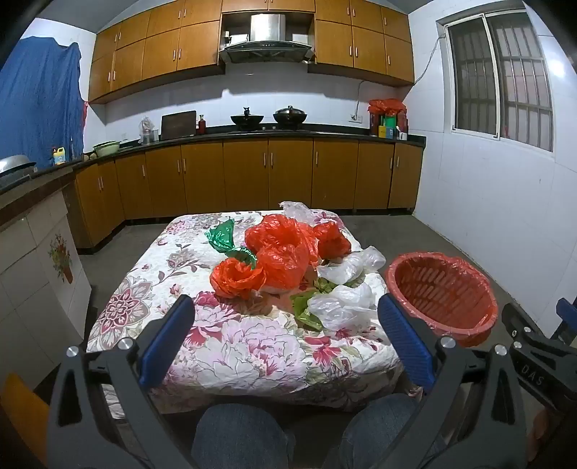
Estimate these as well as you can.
### I'm curious how wide the orange bag at pixel (333, 245) is.
1. 3.2 centimeters
2. 5.5 centimeters
2.

### Tell me how far into the scene the orange-lined basket at pixel (439, 289) sits, measured from the camera.
1. 48.7 centimeters
2. 90.7 centimeters
3. 315.1 centimeters
4. 169.0 centimeters
1.

